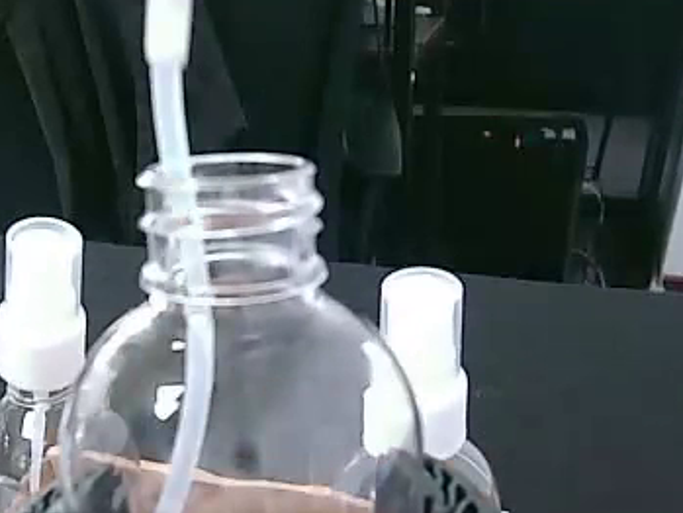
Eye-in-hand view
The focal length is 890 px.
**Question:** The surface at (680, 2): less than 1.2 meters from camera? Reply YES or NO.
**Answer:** NO

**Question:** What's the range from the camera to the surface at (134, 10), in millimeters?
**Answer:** roughly 674 millimeters

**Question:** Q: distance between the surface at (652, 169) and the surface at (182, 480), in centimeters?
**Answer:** roughly 203.5 centimeters

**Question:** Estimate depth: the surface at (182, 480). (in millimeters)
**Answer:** roughly 103 millimeters

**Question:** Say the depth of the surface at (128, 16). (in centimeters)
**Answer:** roughly 67.5 centimeters

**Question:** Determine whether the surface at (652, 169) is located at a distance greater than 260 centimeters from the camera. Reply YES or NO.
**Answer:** NO

